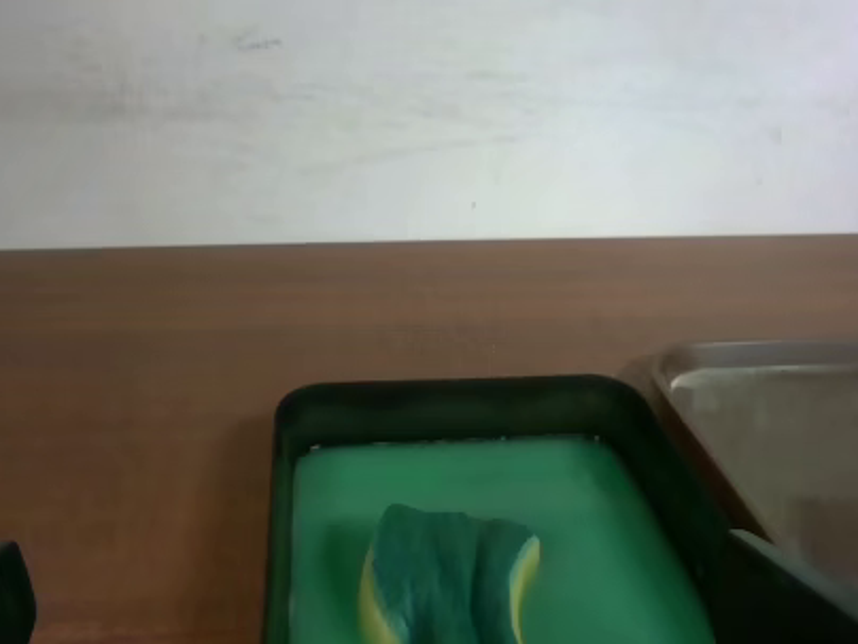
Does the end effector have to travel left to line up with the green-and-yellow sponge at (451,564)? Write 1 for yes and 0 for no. 0
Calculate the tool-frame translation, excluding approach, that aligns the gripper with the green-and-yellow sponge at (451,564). right: 3.0 cm and down: 12.8 cm
